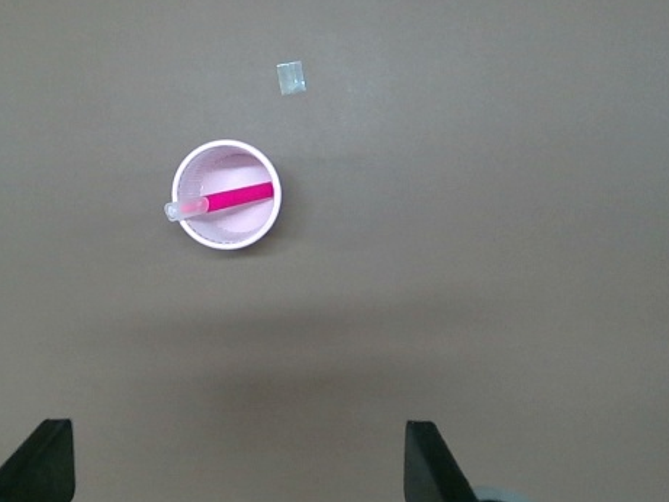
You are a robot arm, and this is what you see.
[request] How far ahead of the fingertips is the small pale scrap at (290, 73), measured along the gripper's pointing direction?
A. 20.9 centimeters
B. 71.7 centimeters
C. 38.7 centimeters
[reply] C
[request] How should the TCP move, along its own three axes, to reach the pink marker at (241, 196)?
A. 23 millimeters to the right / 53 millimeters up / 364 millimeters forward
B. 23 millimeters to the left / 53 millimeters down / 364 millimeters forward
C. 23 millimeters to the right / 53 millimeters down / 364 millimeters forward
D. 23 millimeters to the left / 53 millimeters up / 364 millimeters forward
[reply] D
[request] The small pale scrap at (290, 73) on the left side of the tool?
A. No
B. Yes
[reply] A
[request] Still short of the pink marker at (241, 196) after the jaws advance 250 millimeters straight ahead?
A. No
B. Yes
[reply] B
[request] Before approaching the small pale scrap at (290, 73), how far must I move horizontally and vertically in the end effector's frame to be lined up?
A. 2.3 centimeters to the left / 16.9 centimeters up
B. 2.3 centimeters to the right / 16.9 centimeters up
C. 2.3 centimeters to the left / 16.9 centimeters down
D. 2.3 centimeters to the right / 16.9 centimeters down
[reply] B
